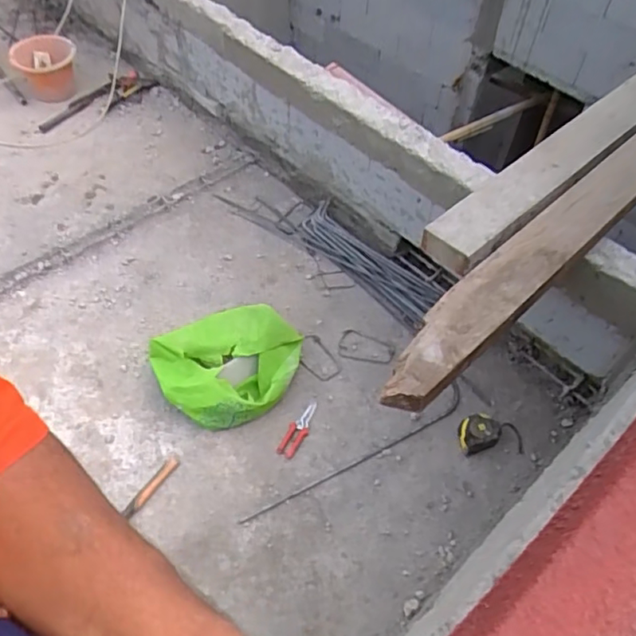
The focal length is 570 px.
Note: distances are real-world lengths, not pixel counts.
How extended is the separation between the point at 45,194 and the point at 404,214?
1257 millimetres

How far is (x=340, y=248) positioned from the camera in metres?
1.82

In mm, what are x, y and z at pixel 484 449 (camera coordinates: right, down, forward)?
(424, 333, 1459)

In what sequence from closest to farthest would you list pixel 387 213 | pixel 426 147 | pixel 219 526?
pixel 219 526 < pixel 426 147 < pixel 387 213

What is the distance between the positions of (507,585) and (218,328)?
1209 millimetres

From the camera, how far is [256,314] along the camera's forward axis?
1.54m

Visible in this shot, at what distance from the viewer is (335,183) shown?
6.040 feet

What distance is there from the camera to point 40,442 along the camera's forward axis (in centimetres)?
35.1

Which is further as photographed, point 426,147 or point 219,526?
point 426,147

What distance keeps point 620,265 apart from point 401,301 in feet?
2.07

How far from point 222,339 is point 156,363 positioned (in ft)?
0.57

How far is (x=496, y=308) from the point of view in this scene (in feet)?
3.55

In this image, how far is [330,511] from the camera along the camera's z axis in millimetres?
1355

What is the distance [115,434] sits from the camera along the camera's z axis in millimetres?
1447

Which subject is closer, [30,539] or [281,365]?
[30,539]

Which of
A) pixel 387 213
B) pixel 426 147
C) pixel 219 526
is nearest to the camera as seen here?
pixel 219 526

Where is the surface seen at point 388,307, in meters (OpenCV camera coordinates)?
(0.211, -0.032, 1.719)

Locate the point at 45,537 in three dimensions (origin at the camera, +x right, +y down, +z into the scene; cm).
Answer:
(-15.2, 12.3, 32.0)

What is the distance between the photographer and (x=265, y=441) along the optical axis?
57.01 inches

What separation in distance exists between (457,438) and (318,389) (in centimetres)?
38.2

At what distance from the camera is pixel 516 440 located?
4.812 ft

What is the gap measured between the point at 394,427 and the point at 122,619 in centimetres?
122.4
